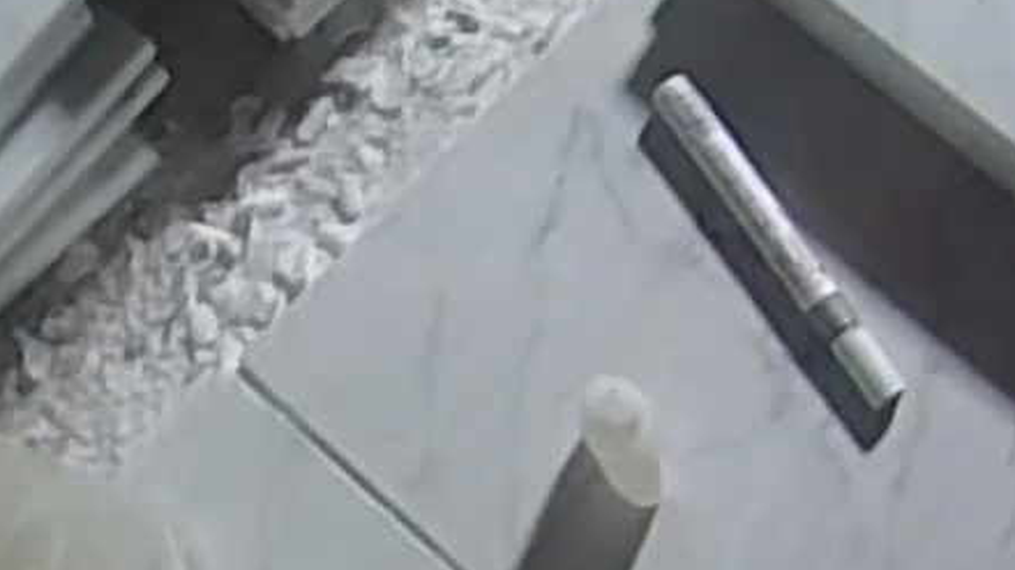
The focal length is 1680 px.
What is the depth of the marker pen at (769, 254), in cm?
61.1
